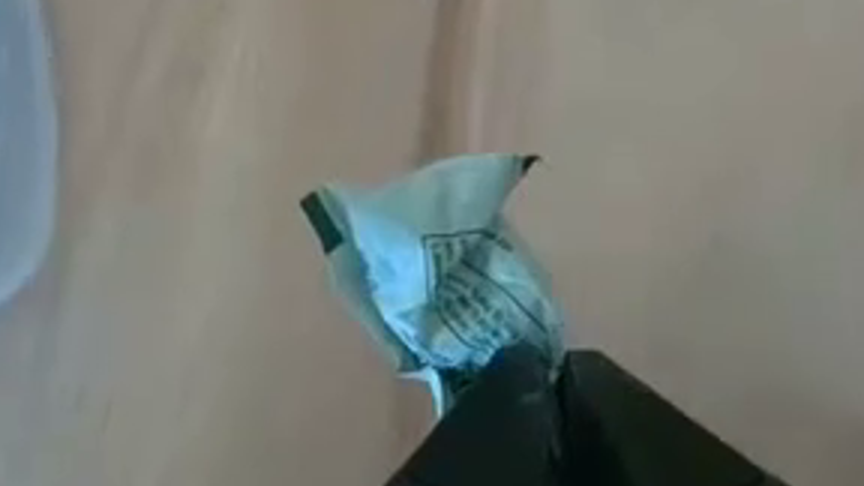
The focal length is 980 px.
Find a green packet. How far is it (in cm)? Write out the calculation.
Pixel: (439, 277)
Opposite edges: (351, 308), (538, 265)
Apparent size = sqrt((538 - 351)**2 + (308 - 265)**2) = 192 px
Physical size ~ 2.2 cm
Depth = focal length * physical size / apparent size = 980 * 2.2 / 192 = 11.2 cm
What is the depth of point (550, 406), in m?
0.09
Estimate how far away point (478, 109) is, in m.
0.15
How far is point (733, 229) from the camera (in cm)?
13.7
